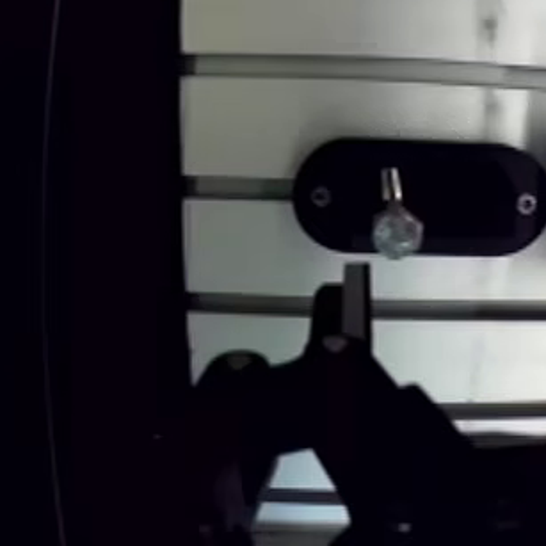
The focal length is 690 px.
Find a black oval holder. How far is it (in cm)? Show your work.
Position in the image: (477, 189)
Edge pixels: (422, 252), (427, 140)
Span in the image = sqrt((427 - 422)^2 + (252 - 140)^2) = 112 px
Real span: about 4.4 cm
Depth = focal length * real span / span in the image = 690 * 4.4 / 112 = 27.1 cm
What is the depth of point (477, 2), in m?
0.259
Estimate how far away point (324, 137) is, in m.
0.271
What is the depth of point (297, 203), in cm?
26.4
